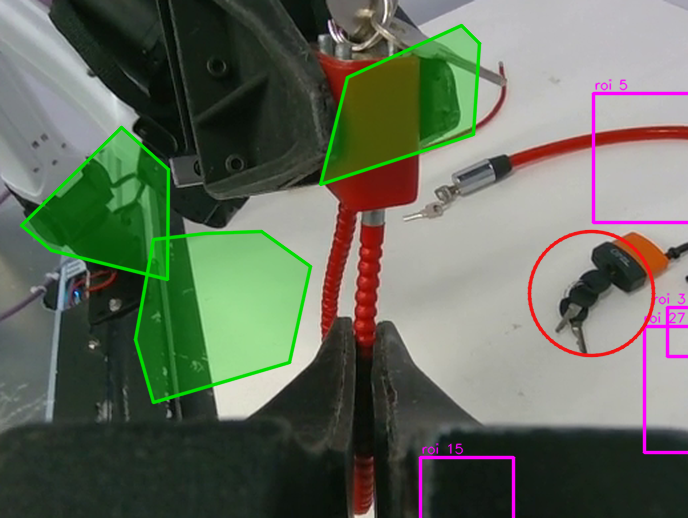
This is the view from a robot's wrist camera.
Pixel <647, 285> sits 41.5 centimetres from the camera.
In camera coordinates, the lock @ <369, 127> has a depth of 9.9 centimetres.
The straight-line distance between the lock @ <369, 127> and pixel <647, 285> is 40.3 centimetres.
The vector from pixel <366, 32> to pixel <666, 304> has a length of 39.9 centimetres.
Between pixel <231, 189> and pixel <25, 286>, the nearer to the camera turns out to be pixel <231, 189>.
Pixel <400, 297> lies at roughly 48.6 centimetres from the camera.
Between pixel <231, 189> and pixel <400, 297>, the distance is 34.8 centimetres.
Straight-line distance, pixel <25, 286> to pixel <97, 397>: 25.5 centimetres.
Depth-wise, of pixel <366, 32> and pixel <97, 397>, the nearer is pixel <366, 32>.
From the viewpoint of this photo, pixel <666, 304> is 40.0 centimetres away.
